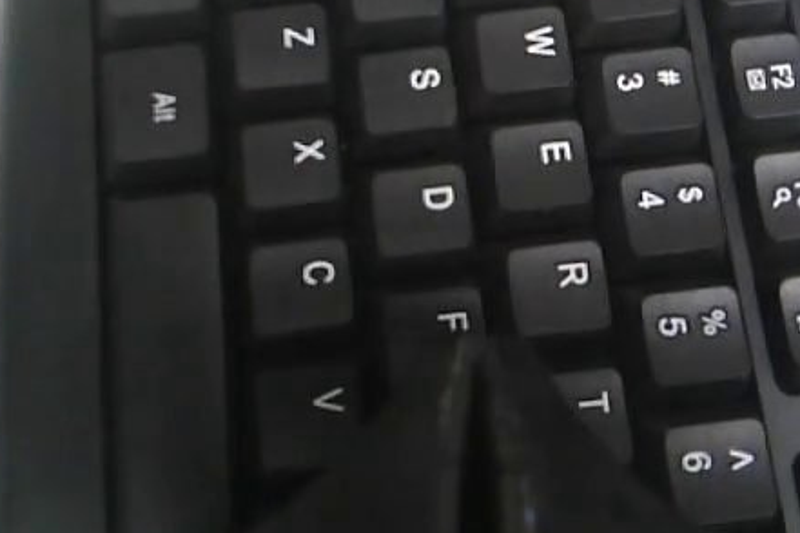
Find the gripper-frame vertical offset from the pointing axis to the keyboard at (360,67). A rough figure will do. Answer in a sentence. The TCP, moving up or down in the gripper frame to center on the keyboard at (360,67), needs to go 0.04 meters up.
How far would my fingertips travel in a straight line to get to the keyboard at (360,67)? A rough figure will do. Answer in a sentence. Right now, the keyboard at (360,67) is 0.06 meters from the gripper tips.
